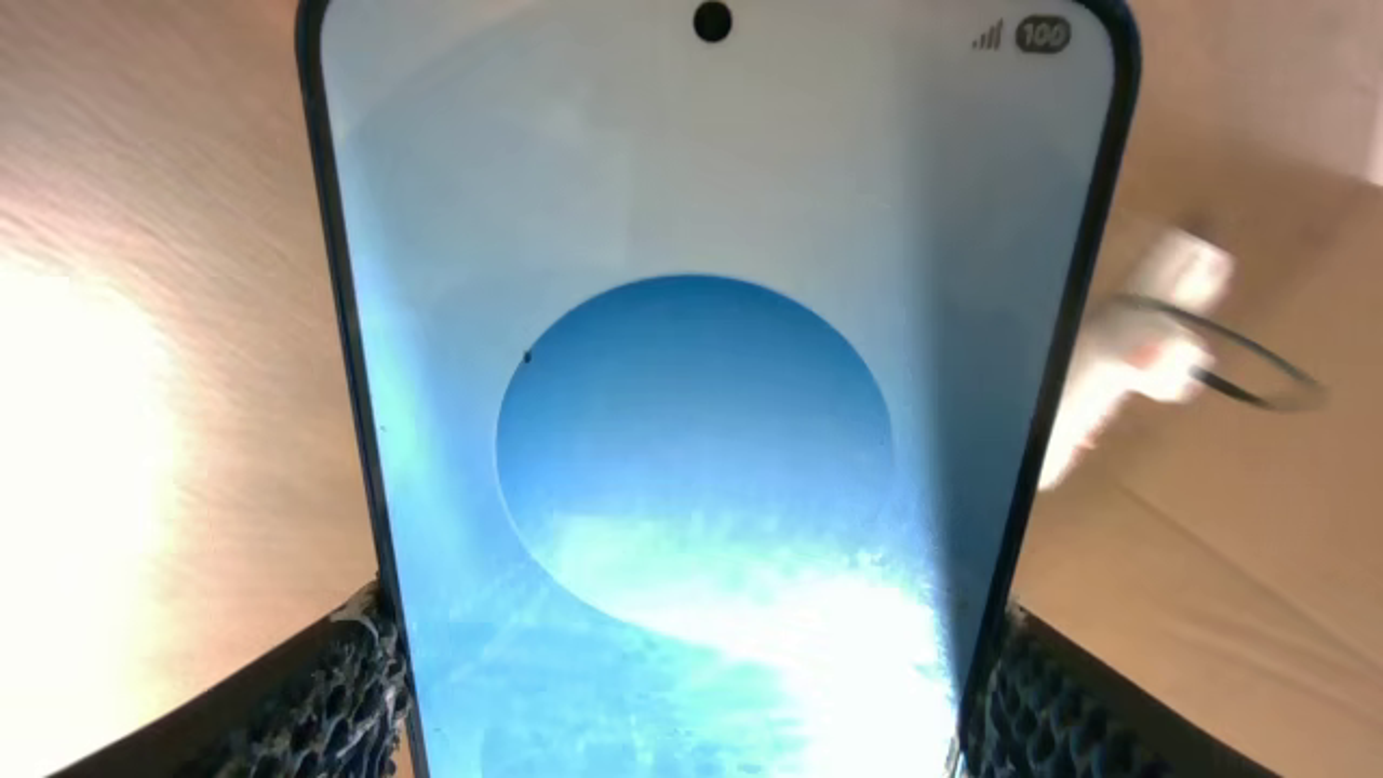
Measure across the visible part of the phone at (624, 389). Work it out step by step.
Real span ~ 7.7 cm
Edge pixels: (353, 389), (1057, 389)
Span in the image = 1057 - 353 = 704 px
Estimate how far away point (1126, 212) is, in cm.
45.1
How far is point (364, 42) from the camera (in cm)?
6.4
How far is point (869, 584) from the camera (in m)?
0.085
